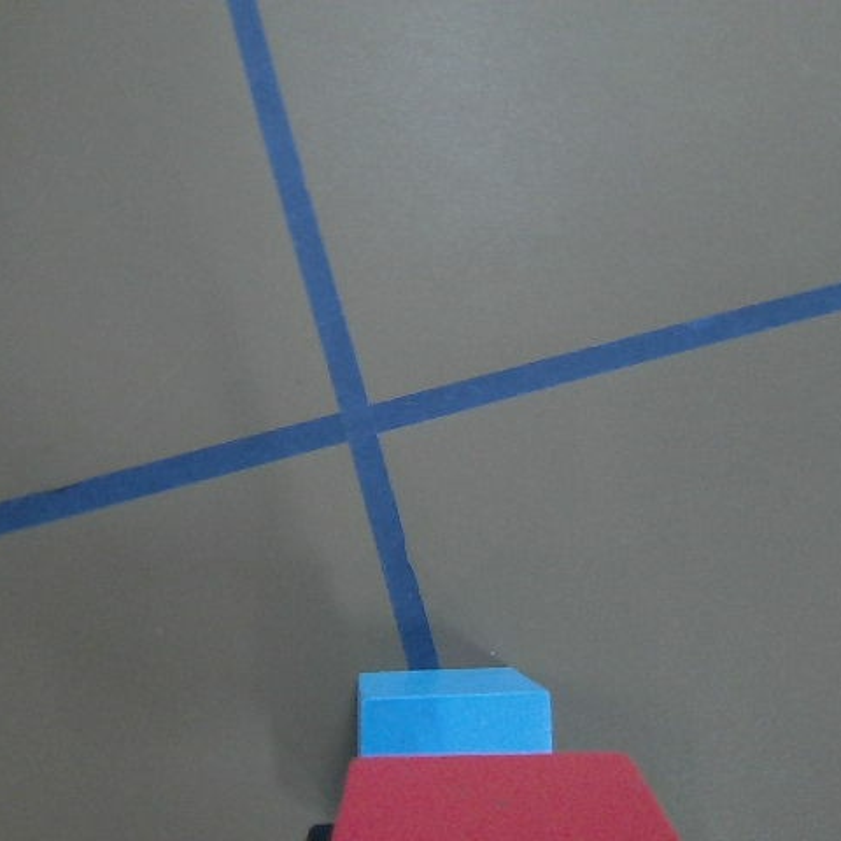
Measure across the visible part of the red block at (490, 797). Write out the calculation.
Physical size ≈ 5.1 cm
Opposite edges: (344, 797), (652, 797)
Apparent size = 652 - 344 = 308 px
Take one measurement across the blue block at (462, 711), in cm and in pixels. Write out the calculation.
Physical size ≈ 4.8 cm
Opposite edges: (359, 713), (548, 710)
Apparent size = sqrt((548 - 359)^2 + (713 - 710)^2) = 189 px
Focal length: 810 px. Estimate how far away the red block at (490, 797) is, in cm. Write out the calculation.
Depth = focal length * physical size / apparent size = 810 * 5.1 / 308 = 13.4 cm
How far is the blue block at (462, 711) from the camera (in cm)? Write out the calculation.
Depth = focal length * physical size / apparent size = 810 * 4.8 / 189 = 20.6 cm
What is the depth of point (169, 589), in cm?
25.7
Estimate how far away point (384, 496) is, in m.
0.269
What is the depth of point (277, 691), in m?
0.256
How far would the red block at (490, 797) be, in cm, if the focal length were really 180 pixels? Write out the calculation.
Depth = focal length * physical size / apparent size = 180 * 5.1 / 308 = 3.0 cm
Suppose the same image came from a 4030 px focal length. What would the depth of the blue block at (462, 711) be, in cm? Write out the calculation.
Depth = focal length * physical size / apparent size = 4030 * 4.8 / 189 = 102.3 cm
